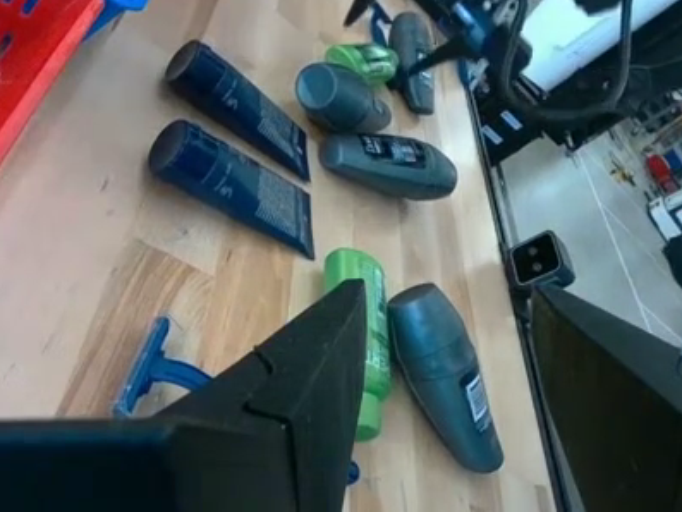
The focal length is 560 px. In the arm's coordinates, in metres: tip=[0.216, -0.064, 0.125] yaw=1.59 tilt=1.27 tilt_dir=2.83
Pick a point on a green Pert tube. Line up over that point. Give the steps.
Green Pert tube: pixel (351, 263)
Going straight down, the gripper lands at: (138, 464)
Error right in the image ~ 0.073 m
Error up in the image ~ 0.118 m
Image right, in the arm's axes = (cos(yaw), sin(yaw)) = (cos(1.59), sin(1.59)) = (-0.019, 1.000)
Image up, in the arm's axes = (-sin(yaw), cos(yaw)) = (-1.000, -0.019)
Move = error right * image right + error up * image up = 0.073 * (-0.019, 1.000) + 0.118 * (-1.000, -0.019) = (-0.119, 0.071) m
Target = tip + move = (0.216, -0.064) + (-0.119, 0.071) = (0.097, 0.007) m
Distance to move = sqrt((-0.119)**2 + 0.071**2) = 0.139 m
Lined up before moving (within 0.02 m)? 0.139 >= 0.02, so no
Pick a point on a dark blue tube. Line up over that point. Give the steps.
Dark blue tube: pixel (194, 160)
Going straight down, the gripper lands at: (138, 464)
Error right in the image ~ -0.020 m (measured in the arm's xy plane; from this camera angle, the point appears right of the landing spot)
Error up in the image ~ 0.119 m
Image right, in the arm's axes = (cos(yaw), sin(yaw)) = (cos(1.59), sin(1.59)) = (-0.019, 1.000)
Image up, in the arm's axes = (-sin(yaw), cos(yaw)) = (-1.000, -0.019)
Move = error right * image right + error up * image up = -0.020 * (-0.019, 1.000) + 0.119 * (-1.000, -0.019) = (-0.119, -0.022) m
Target = tip + move = (0.216, -0.064) + (-0.119, -0.022) = (0.097, -0.086) m
Distance to move = sqrt((-0.119)**2 + (-0.022)**2) = 0.121 m
Lined up before moving (within 0.02 m)? 0.121 >= 0.02, so no
